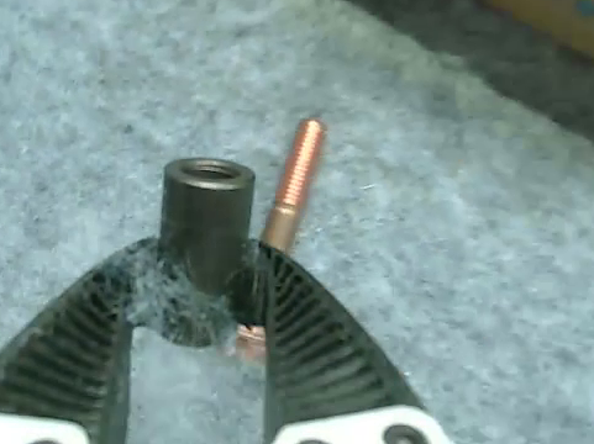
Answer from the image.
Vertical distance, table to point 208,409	0 millimetres.
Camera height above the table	179 millimetres.
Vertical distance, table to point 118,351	85 millimetres.
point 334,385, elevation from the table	90 millimetres.
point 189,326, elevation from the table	70 millimetres.
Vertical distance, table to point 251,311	65 millimetres.
